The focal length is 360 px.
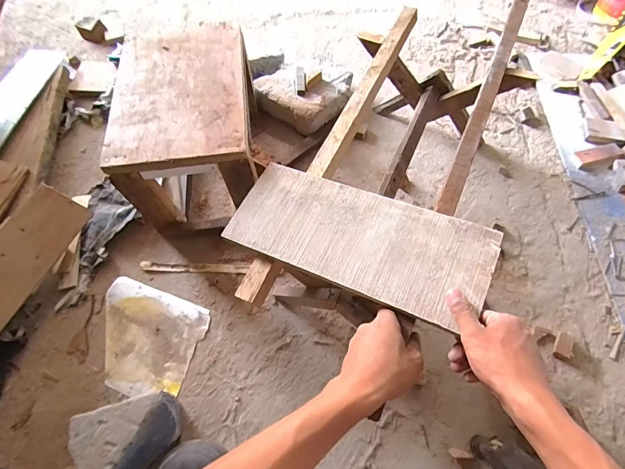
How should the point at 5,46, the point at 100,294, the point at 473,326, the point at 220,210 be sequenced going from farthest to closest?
the point at 5,46 > the point at 220,210 > the point at 100,294 > the point at 473,326

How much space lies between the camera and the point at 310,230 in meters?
0.495

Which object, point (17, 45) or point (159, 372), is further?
point (17, 45)

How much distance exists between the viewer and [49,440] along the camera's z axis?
0.560 metres

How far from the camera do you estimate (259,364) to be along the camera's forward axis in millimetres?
606

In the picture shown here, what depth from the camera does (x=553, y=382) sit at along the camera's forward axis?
0.585 m

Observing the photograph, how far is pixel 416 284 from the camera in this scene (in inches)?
16.98

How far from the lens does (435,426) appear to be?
1.815 ft

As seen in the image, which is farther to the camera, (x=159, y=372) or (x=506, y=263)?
(x=506, y=263)

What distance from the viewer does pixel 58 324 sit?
650mm

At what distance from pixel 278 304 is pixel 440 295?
324mm

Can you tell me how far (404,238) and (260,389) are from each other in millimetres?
345

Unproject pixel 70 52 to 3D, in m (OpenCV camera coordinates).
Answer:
(-0.708, -0.533, 1.048)

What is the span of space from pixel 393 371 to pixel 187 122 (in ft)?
1.593

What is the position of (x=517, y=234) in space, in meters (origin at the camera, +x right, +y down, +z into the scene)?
(0.405, 0.000, 0.708)

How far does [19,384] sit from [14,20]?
120.7 centimetres

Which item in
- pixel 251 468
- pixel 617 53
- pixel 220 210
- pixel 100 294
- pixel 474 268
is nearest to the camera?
pixel 251 468

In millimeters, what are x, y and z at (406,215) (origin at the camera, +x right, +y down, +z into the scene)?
(126, -26, 483)

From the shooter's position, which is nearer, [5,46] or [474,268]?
[474,268]

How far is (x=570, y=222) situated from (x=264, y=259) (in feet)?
2.028

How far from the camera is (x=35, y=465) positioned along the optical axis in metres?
0.547

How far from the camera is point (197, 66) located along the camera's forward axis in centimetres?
65.3

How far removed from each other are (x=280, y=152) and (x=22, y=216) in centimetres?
51.1
